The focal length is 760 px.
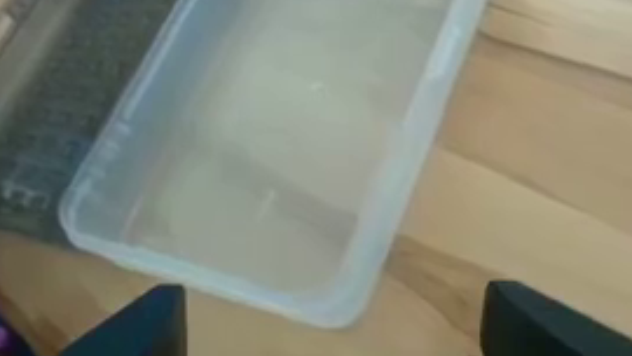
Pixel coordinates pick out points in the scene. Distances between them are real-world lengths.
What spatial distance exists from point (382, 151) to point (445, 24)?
0.180 ft

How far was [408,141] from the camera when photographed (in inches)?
11.33

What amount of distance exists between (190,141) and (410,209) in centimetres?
11.6

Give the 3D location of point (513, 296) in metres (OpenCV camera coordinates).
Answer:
(0.026, 0.015, 0.100)

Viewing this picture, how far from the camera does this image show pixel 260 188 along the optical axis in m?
0.322

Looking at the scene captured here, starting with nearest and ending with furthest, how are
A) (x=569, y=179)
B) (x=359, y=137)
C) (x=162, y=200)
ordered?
(x=569, y=179)
(x=359, y=137)
(x=162, y=200)

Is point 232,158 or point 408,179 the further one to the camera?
point 232,158

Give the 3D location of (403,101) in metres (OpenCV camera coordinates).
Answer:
(0.036, -0.031, 0.318)

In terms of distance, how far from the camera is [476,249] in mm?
272

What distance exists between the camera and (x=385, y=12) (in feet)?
1.150

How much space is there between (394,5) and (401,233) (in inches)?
4.59

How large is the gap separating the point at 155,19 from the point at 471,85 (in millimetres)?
190

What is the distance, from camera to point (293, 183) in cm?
31.7

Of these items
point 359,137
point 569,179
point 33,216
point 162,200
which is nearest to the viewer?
point 569,179

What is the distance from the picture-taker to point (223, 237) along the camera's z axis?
315mm

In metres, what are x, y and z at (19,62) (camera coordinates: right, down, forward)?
(-0.174, -0.068, 0.442)

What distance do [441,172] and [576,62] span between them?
6.7 centimetres

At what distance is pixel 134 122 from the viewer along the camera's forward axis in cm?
33.4

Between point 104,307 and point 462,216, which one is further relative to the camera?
point 104,307

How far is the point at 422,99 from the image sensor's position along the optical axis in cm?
28.7

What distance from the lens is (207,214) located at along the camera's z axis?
0.326 meters

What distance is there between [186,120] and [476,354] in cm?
18.0

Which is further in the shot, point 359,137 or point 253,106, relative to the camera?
point 253,106
